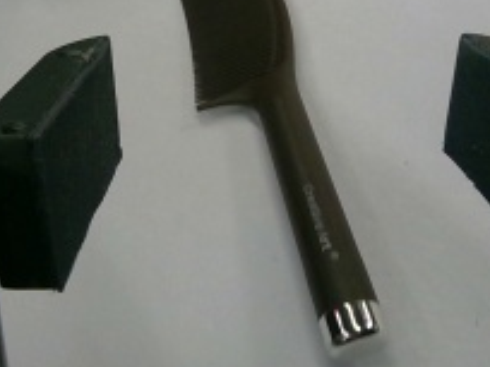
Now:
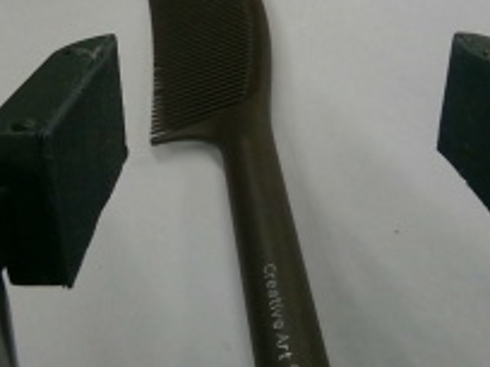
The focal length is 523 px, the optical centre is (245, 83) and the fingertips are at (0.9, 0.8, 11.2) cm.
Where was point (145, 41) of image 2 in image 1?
[181, 31]
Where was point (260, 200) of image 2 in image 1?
[298, 152]
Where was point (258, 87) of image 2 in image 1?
[284, 58]
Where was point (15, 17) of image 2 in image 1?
[60, 20]
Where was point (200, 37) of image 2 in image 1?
[229, 24]
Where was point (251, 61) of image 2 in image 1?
[275, 40]
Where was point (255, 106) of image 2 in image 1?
[284, 71]
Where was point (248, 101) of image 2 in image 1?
[277, 69]
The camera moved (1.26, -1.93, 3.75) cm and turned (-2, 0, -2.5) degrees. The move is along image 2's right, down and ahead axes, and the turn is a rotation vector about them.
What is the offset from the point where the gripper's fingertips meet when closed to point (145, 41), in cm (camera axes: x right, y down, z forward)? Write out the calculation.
In image 1: (181, 31)
Lens distortion: small
Without the rotation = (181, 31) rotated by (2, 0, 2.5) degrees = (183, 10)
Parallax in x = 183 - 145 = 38 px
Pixels from centre = 183 - 245 = -62 px
Depth = (focal length × move right - pixels from centre × move ahead) / parallax = (523 × 1.26 - (-62) × 3.75) / 38 = (658.98 - (-232.5)) / 38 = 891.48 / 38 = 23.5 cm
Right of the camera = (x - centre x) × depth / focal length = (145 - 245) × 23.5 / 523 = -4.5 cm
Down from the camera = (y - centre y) × depth / focal length = (41 - 83) × 23.5 / 523 = -1.9 cm
Offset = (right, down, depth) - fingertips = (-4.5, -1.9, 23.5) - (0.9, 0.8, 11.2) = (-5.4, -2.7, 12.3) cm
Between the fingers? no
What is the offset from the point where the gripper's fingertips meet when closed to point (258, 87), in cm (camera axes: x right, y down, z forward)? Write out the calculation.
In image 1: (284, 58)
Lens distortion: small
Without the rotation = (284, 58) rotated by (2, 0, 2.5) degrees = (286, 41)
Parallax in y = 41 - 87 = -46 px
Pixels from centre = 41 - 83 = -42 px
Depth = (focal length × move down - pixels from centre × move ahead) / parallax = (523 × (-1.93) - (-42) × 3.75) / (-46) = (-1009.39 - (-157.5)) / (-46) = -851.89 / (-46) = 18.5 cm
Right of the camera = (x - centre x) × depth / focal length = (258 - 245) × 18.5 / 523 = 0.5 cm
Down from the camera = (y - centre y) × depth / focal length = (87 - 83) × 18.5 / 523 = 0.1 cm
Offset = (right, down, depth) - fingertips = (0.5, 0.1, 18.5) - (0.9, 0.8, 11.2) = (-0.4, -0.7, 7.3) cm
Between the fingers? no
